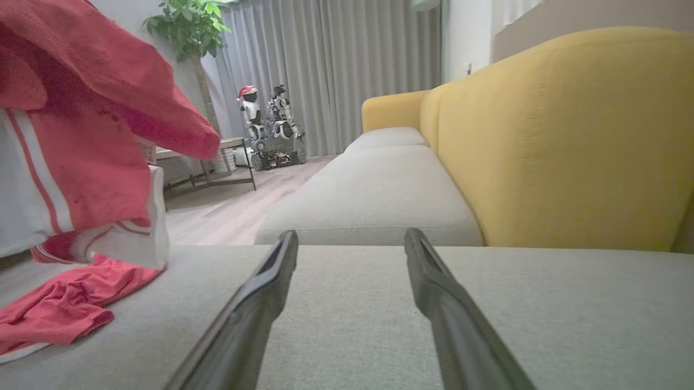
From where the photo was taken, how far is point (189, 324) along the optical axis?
299 millimetres

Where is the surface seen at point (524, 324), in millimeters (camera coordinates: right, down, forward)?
(165, 100, 245)

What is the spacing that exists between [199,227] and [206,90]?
2.365 metres

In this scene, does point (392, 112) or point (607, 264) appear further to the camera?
point (392, 112)

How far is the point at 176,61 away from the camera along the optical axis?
2868 millimetres

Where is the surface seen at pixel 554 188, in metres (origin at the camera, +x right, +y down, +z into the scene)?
(0.355, -0.050, 0.449)

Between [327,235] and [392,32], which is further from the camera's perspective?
[392,32]

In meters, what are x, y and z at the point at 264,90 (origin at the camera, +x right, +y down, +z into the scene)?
(-1.144, -1.764, 3.679)

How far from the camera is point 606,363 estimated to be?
200 millimetres

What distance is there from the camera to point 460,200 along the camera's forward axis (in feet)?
2.253

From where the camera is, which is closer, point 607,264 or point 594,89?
point 607,264

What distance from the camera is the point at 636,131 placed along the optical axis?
38.8cm

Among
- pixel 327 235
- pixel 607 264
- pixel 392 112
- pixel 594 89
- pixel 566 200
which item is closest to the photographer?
pixel 607 264

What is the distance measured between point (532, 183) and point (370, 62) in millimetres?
3426

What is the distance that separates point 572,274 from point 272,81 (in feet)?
13.231

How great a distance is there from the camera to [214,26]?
294.3 cm

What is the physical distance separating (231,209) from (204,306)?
1748 mm

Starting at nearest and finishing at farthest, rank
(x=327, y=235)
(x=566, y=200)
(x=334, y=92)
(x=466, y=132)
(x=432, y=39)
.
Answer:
(x=566, y=200)
(x=327, y=235)
(x=466, y=132)
(x=432, y=39)
(x=334, y=92)

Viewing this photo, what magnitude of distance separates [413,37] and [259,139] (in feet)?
7.339

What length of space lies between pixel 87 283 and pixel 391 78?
363.1cm

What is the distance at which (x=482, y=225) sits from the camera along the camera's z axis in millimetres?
632

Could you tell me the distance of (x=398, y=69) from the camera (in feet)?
10.801

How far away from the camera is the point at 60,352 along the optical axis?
0.282 meters
